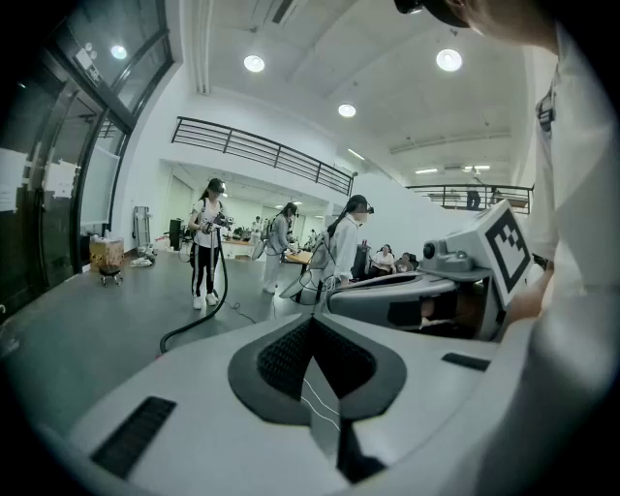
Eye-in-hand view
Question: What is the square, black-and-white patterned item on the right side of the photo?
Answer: A fiducial marker

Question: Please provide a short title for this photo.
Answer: People with wearable equipment in a bright hall

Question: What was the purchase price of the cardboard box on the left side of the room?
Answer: The photo cannot show its price.

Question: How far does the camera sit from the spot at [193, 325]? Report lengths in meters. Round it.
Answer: 1.2 metres

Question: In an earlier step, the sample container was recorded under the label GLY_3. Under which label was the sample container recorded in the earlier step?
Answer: The sample container was recorded under the label GLY_3.

